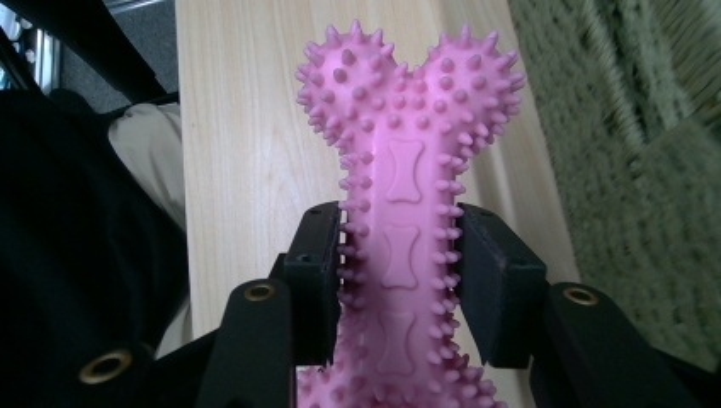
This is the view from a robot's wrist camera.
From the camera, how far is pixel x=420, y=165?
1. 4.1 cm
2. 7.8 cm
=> 2
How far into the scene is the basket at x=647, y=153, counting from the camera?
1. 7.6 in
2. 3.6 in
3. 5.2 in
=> 3
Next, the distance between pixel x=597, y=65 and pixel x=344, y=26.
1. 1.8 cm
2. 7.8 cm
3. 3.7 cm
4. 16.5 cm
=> 4
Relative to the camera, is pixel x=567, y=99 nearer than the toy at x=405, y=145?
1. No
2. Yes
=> 1
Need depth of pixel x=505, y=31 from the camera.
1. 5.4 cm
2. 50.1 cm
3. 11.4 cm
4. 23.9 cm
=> 4
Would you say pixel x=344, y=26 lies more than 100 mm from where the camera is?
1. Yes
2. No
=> 1
